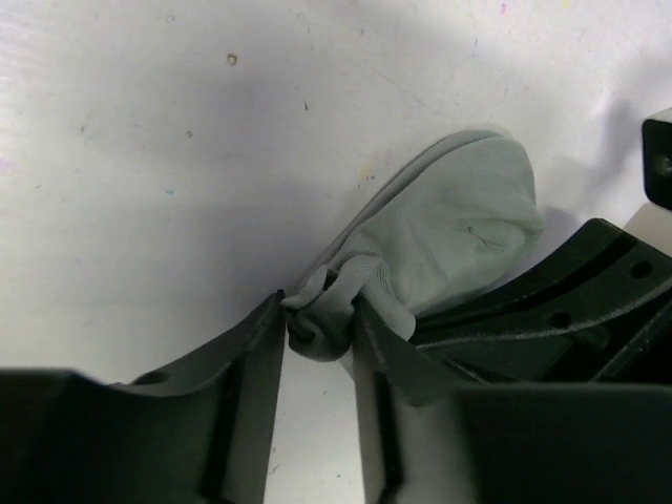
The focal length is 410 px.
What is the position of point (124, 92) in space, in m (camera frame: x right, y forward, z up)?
(-0.052, 0.101, 0.040)

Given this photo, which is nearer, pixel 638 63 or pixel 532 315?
pixel 532 315

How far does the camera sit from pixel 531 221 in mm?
163

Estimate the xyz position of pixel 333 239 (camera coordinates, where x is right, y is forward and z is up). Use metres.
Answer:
(0.000, 0.152, 0.005)

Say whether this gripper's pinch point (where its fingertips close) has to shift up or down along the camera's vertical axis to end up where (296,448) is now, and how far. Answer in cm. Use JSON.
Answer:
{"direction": "down", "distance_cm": 7.7}

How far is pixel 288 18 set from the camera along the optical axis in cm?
11.0

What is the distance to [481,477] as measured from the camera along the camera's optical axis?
31 mm

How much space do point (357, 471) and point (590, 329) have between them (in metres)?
0.153

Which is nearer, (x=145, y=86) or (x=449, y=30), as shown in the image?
(x=145, y=86)

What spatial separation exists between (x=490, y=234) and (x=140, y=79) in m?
0.133

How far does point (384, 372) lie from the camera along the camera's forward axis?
3.14 inches

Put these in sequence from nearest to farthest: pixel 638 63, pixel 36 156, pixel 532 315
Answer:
pixel 36 156 < pixel 532 315 < pixel 638 63

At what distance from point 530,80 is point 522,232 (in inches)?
2.38

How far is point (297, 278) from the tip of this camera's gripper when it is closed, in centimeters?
1.2

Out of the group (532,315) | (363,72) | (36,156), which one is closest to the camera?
(36,156)

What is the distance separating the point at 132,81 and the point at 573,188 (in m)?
0.204

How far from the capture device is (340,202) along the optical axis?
0.146 meters

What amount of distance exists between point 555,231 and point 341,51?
0.159 m

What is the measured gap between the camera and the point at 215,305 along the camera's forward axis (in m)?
0.141

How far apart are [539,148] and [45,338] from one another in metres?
0.200

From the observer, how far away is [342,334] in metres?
0.140

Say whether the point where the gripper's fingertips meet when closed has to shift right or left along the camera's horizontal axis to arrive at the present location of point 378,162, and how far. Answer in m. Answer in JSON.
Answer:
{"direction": "right", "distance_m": 0.022}

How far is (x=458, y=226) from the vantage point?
162 mm

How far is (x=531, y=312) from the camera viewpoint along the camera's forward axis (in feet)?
0.541

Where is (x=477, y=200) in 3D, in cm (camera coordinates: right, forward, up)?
(5.4, 15.5, 2.1)

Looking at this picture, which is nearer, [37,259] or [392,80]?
[37,259]

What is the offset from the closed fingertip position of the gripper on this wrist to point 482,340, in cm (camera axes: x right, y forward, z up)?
(6.6, 1.6, -1.7)
